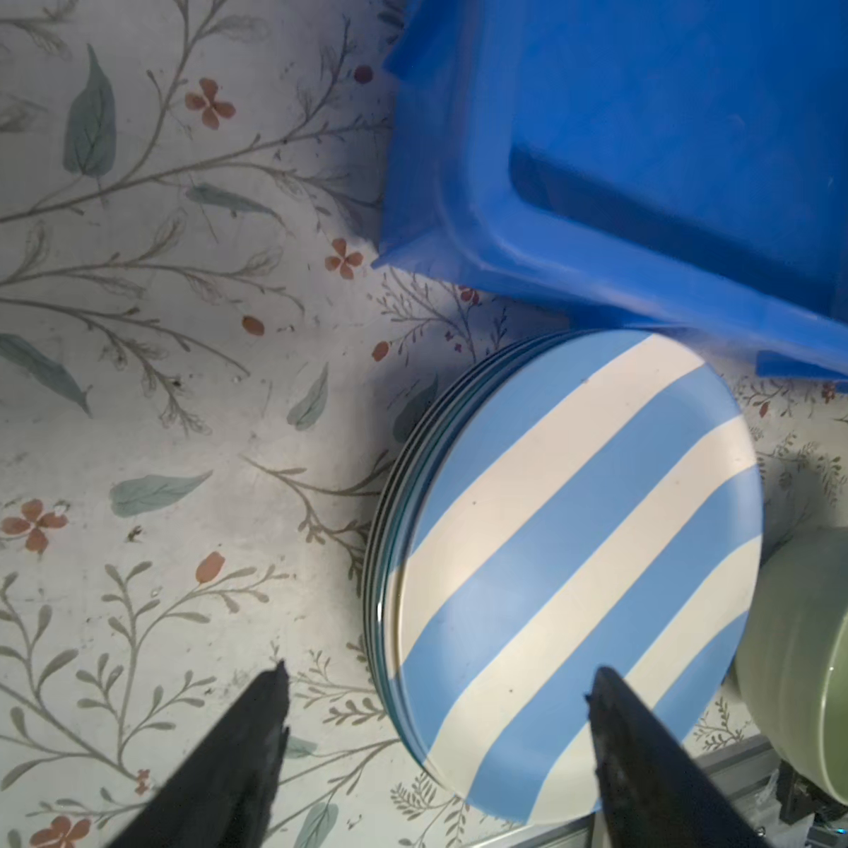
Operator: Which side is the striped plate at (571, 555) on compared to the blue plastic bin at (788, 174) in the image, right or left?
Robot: left
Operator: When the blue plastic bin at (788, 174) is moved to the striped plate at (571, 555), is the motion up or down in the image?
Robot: down
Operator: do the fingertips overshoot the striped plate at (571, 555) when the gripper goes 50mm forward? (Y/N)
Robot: N
